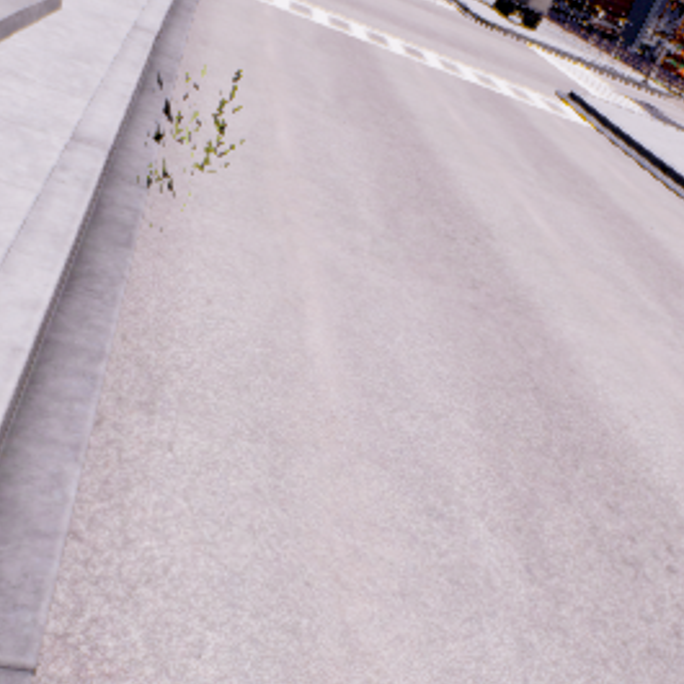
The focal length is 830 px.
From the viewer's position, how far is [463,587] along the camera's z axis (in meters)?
4.30

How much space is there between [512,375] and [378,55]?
15293 millimetres

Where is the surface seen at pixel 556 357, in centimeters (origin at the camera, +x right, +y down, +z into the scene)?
(197, 20, 775)

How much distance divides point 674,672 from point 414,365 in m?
3.02

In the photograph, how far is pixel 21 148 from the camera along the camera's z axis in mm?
6869

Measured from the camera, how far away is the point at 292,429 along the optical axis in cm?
510

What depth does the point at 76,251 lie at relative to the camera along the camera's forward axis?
6.03 m

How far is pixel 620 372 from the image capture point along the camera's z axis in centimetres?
799

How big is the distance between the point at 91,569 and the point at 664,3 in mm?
76296

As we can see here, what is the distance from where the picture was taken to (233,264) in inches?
276

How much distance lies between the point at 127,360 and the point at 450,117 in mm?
12986

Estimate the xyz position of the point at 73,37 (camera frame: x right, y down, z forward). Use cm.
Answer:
(-326, -356, 1063)

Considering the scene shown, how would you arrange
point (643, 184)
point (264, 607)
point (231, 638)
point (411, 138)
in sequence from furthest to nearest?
point (643, 184) → point (411, 138) → point (264, 607) → point (231, 638)

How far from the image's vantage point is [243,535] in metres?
4.06

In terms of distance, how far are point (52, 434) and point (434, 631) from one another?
2.16 metres

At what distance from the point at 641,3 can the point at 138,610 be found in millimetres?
81127

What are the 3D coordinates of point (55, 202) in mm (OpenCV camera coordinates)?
(-2060, -946, 6108)

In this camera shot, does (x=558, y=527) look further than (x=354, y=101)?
No

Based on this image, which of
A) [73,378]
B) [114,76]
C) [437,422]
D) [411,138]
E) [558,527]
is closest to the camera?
[73,378]

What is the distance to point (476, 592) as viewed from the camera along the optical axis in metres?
4.30

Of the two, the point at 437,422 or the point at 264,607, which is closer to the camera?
the point at 264,607

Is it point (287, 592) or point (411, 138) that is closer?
point (287, 592)

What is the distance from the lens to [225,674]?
3.24m
